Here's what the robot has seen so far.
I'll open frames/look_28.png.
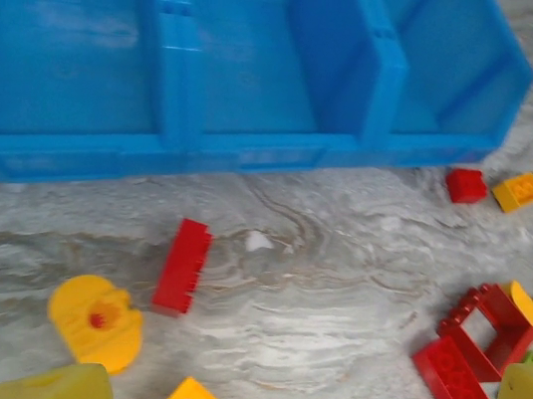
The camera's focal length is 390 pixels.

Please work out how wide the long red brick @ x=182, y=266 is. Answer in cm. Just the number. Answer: 2.4
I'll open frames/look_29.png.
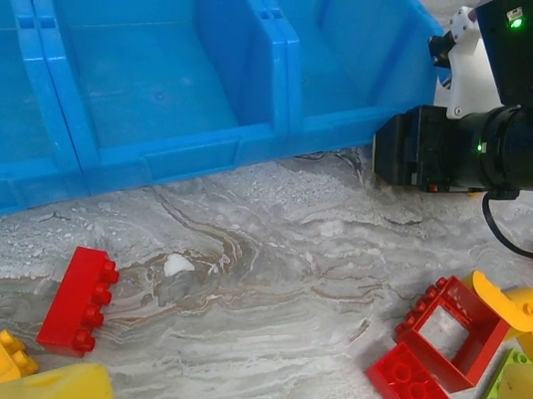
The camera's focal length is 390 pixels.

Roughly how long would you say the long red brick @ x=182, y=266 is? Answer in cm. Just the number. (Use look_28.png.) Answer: 6.5
